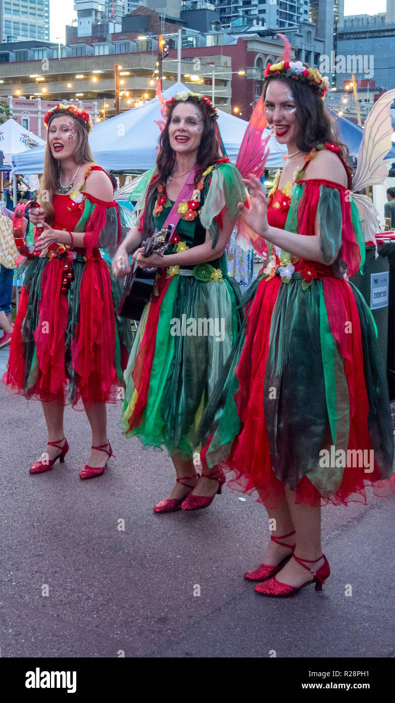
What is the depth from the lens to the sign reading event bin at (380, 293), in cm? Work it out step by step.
Edges: (379, 272), (379, 309)
True size parallel to the image plane ~ 28.3 cm
Size in pixels = 309 - 272 = 37 px
Focal length ~ 730 px
Distance = focal length * true size / size in pixels = 730 * 28.3 / 37 = 558.4 cm
